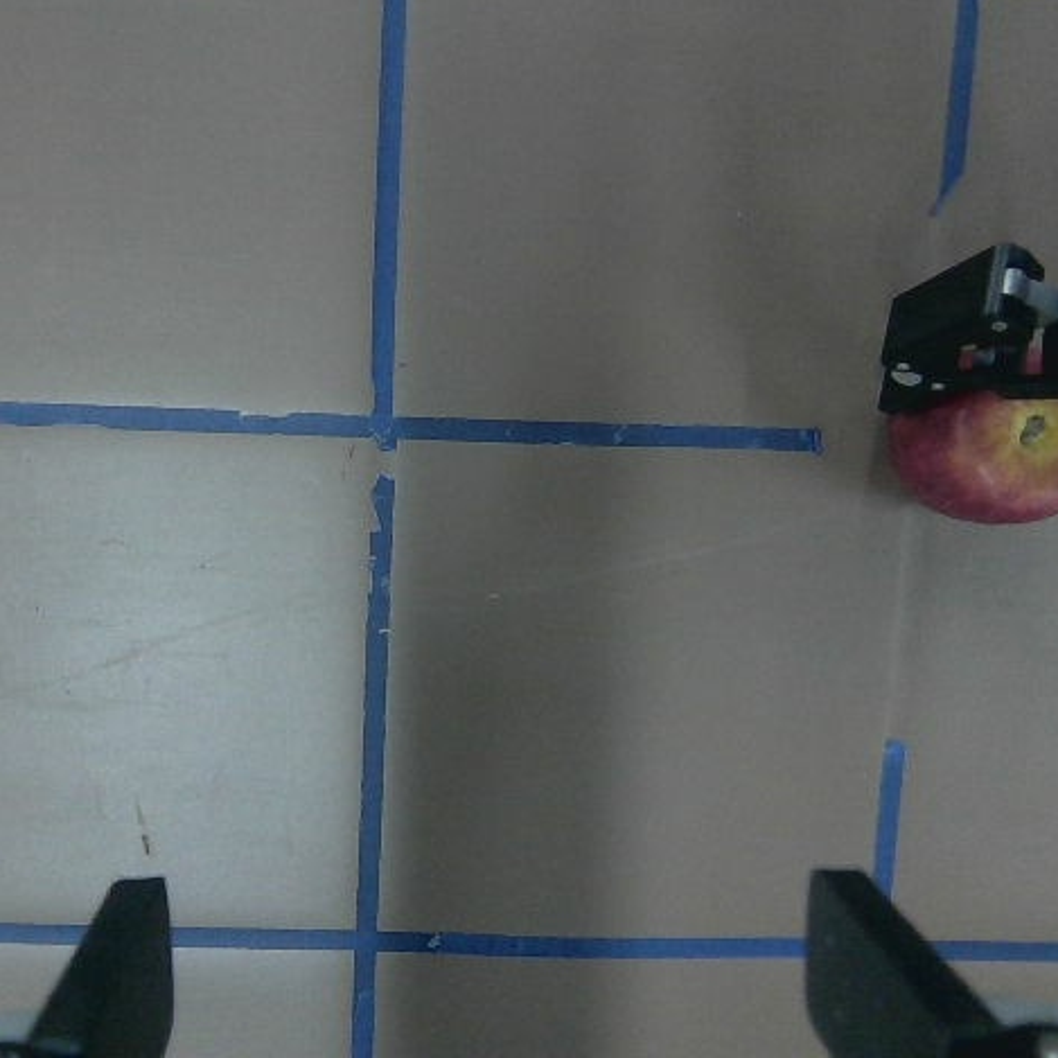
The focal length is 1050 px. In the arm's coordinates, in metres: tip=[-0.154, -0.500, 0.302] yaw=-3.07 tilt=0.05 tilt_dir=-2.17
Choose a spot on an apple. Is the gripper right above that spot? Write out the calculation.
Apple: pixel (989, 459)
Spot straight below the gripper: (413, 598)
Gap right in the picture ≈ 0.221 m
Gap up in the picture ≈ 0.058 m
Picture right, in the arm's axes = (cos(yaw), sin(yaw)) = (cos(-3.07), sin(-3.07)) = (-0.997, -0.072)
Picture up, in the arm's axes = (-sin(yaw), cos(yaw)) = (0.072, -0.997)
Move = gap right × picture right + gap up × picture up = 0.221 × (-0.997, -0.072) + 0.058 × (0.072, -0.997) = (-0.216, -0.074) m
Target = tip + move = (-0.154, -0.500) + (-0.216, -0.074) = (-0.370, -0.574) m
Distance to move = √((-0.216)² + (-0.074)²) = 0.228 m
Lined up (within 0.02 m)? 0.228 ≥ 0.02, so no
